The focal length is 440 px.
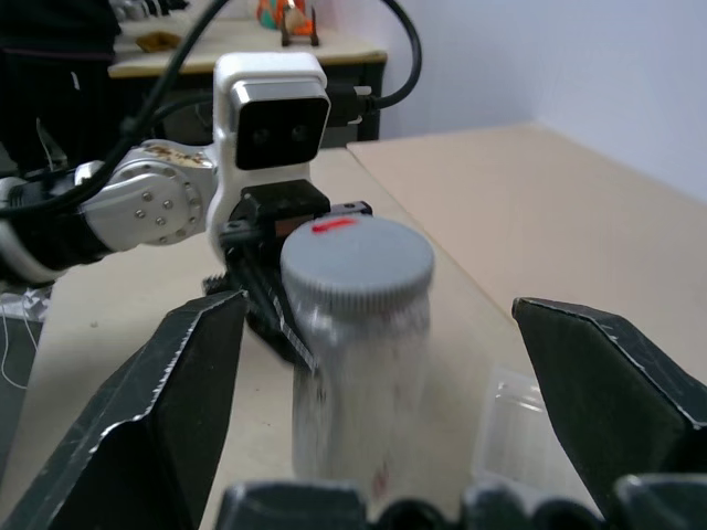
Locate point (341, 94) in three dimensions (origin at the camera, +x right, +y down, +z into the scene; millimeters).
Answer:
(-3, -82, 212)

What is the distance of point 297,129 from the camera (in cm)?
19.5

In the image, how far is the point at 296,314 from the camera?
0.14 metres

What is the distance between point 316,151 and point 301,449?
133mm

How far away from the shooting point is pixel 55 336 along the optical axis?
370 mm

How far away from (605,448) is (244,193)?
17.4 cm

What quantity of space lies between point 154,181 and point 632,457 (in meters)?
0.24

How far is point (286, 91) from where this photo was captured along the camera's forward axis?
18.3cm

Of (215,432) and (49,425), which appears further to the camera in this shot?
(49,425)

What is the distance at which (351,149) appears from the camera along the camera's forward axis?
724 millimetres

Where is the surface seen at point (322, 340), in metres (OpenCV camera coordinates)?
(-0.008, 0.023, 0.132)

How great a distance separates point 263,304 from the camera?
16.8 cm

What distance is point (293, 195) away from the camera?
205 millimetres

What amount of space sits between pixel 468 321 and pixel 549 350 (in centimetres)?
32.1

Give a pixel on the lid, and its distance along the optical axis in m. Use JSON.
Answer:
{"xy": [356, 266], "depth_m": 0.132}

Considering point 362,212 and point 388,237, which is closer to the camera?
point 388,237

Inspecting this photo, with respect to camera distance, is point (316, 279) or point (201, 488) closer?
point (201, 488)

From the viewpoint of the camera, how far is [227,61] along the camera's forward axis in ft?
0.60
